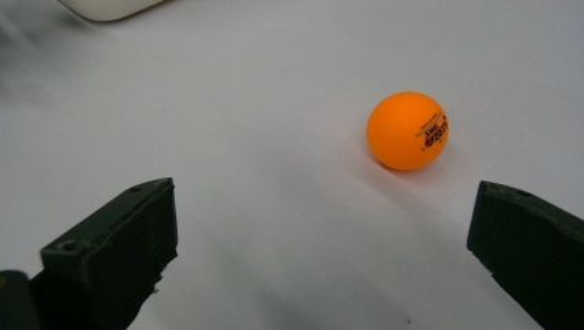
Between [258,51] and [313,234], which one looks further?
[258,51]

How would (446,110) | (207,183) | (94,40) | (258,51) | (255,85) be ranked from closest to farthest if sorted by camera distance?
(207,183) < (446,110) < (255,85) < (258,51) < (94,40)

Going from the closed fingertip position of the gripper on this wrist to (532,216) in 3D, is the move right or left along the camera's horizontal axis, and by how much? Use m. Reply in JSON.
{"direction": "right", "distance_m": 0.048}

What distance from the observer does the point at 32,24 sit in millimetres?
282

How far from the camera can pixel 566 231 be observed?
0.063 m

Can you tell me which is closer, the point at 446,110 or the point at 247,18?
the point at 446,110

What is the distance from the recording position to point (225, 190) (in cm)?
15.9

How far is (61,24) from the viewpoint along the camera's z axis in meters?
0.281

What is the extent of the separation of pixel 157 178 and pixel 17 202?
0.252ft

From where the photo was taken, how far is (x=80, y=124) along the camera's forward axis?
0.645 ft

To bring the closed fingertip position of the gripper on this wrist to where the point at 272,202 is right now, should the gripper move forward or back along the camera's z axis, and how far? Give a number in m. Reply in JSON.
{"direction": "forward", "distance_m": 0.041}

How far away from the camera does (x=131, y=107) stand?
0.668 feet

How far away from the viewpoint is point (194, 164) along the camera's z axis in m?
0.171

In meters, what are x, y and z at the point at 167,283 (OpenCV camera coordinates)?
(-0.055, 0.052, 0.132)

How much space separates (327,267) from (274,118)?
3.84 inches

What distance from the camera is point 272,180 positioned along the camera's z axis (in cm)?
16.1

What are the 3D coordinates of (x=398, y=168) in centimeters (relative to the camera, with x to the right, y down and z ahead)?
(5.5, 0.1, 15.1)

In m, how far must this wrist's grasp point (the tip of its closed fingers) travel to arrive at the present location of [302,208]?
0.040

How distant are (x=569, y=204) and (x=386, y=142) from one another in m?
0.093

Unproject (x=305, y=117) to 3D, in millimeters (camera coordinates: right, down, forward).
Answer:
(9, -30, 188)

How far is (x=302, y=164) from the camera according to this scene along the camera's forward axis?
167 millimetres

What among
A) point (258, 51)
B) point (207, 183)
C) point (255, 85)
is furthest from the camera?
point (258, 51)

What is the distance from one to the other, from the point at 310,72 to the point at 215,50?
0.271ft

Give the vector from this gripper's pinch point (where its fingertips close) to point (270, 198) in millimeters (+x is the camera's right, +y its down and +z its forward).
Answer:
(-19, 9, 42)

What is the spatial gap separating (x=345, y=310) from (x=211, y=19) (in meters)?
0.260

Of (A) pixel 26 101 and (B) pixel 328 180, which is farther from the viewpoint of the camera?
(A) pixel 26 101

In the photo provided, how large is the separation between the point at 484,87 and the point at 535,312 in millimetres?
167
